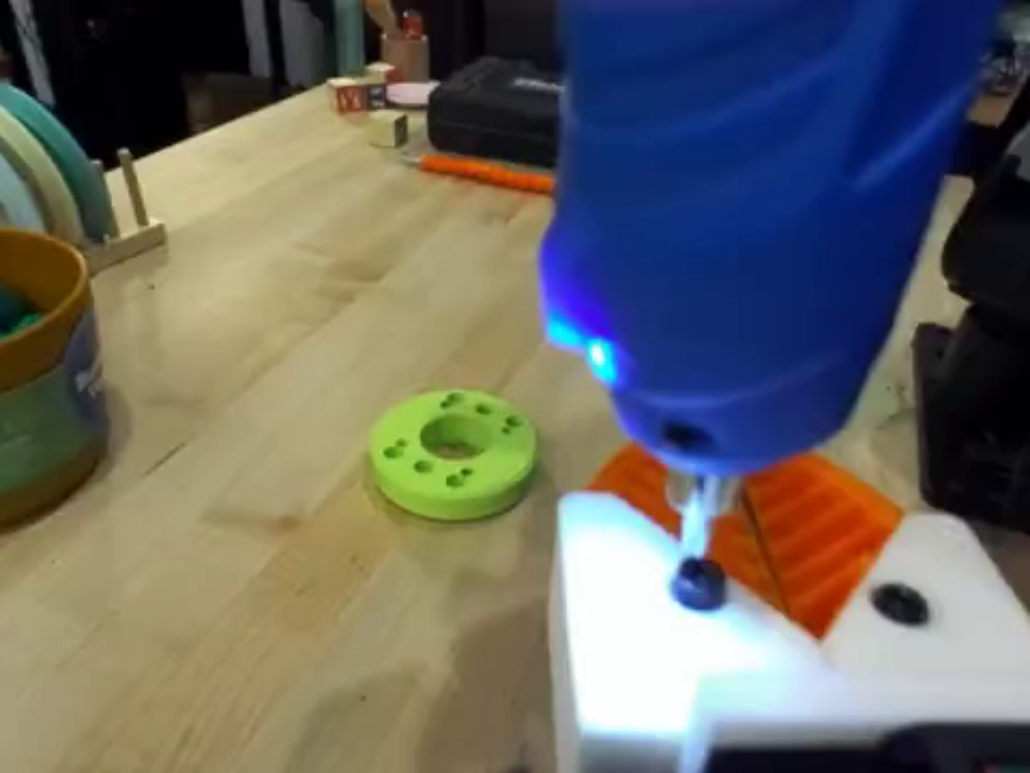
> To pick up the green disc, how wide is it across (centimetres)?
8.4 cm.
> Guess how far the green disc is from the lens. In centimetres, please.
42.7 cm.
